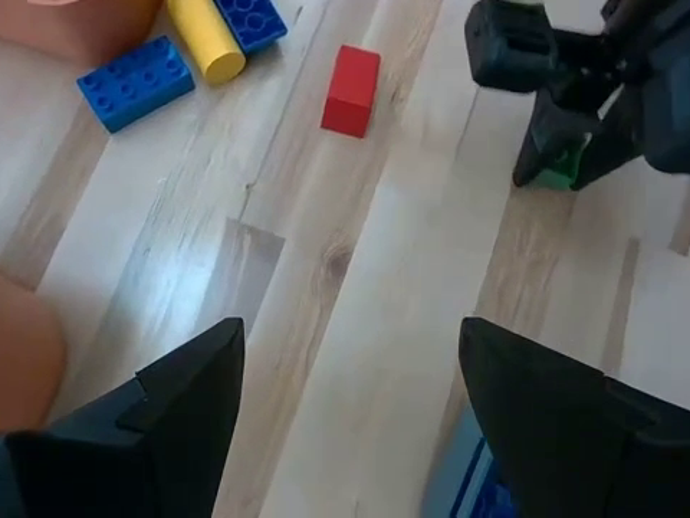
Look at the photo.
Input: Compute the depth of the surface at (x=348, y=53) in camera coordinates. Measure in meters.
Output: about 0.319 meters
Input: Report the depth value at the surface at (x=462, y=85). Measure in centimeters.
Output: about 33.7 centimeters
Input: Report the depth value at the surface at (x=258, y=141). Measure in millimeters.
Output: about 307 millimeters
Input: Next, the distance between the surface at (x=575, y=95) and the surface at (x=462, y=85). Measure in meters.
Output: about 0.108 meters
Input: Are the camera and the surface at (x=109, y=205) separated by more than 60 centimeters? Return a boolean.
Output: false
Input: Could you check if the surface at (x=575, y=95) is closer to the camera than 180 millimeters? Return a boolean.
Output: false
